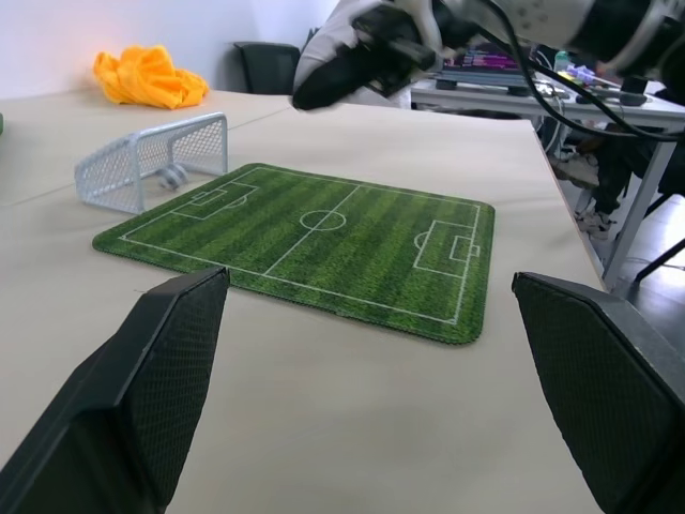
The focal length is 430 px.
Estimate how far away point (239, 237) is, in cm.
27.7
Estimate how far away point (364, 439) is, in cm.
14.4
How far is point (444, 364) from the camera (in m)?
0.179
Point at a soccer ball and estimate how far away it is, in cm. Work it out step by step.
Location: (172, 176)
Endpoints: (159, 183), (185, 170)
Apparent size = √((185 - 159)² + (183 - 170)²) = 29 px
Physical size ≈ 2.6 cm
Distance from the camera = focal length × physical size / apparent size = 430 × 2.6 / 29 = 38.6 cm
